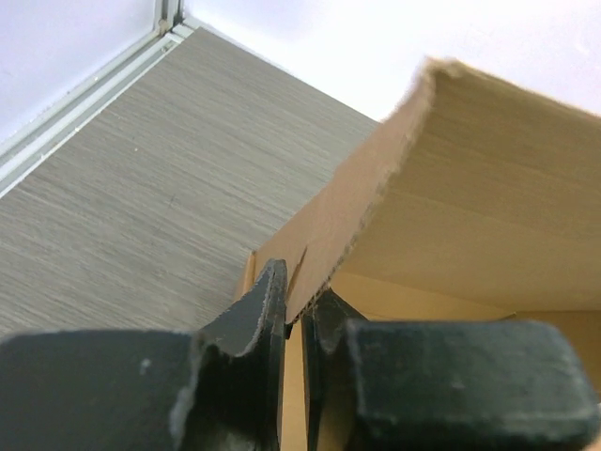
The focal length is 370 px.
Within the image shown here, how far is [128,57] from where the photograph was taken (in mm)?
472

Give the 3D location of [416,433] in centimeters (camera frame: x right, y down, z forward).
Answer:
(0.9, 1.6, 2.9)

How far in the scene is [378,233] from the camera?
0.20m

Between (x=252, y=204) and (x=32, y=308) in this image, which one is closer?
(x=32, y=308)

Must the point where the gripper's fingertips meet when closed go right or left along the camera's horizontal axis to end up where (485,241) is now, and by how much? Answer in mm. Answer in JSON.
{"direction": "right", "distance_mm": 97}

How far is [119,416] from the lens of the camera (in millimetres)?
29

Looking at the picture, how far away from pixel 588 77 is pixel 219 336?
564mm

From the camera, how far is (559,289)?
24.4 centimetres

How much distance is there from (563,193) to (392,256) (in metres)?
0.12

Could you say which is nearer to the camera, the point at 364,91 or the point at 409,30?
the point at 409,30

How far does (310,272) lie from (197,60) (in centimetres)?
45.0

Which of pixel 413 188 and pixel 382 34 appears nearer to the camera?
pixel 413 188

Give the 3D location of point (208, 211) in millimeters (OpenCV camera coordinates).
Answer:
(-91, -15, 361)

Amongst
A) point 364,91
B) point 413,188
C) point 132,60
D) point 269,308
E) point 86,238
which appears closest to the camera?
point 269,308

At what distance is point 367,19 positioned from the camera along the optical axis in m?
0.48

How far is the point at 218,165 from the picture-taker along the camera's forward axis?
39.5cm

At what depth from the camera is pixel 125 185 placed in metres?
0.34

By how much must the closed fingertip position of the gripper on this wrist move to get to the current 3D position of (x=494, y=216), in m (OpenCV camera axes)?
(0.085, -0.023, 0.006)

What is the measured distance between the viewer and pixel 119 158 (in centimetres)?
35.8

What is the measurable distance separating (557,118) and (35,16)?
1.413 feet

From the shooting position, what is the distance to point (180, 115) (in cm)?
41.4

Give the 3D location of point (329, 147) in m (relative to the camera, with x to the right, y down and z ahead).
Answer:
(0.036, -0.103, 0.474)

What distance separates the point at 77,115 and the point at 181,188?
0.480 feet

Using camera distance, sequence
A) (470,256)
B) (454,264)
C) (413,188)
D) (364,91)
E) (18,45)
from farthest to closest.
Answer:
(364,91) > (18,45) > (454,264) > (470,256) > (413,188)

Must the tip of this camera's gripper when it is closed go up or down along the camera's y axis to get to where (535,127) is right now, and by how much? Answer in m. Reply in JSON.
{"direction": "up", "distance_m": 0.044}

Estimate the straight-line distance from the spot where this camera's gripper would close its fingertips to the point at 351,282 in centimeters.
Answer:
17.2

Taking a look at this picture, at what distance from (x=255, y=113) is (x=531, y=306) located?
14.15 inches
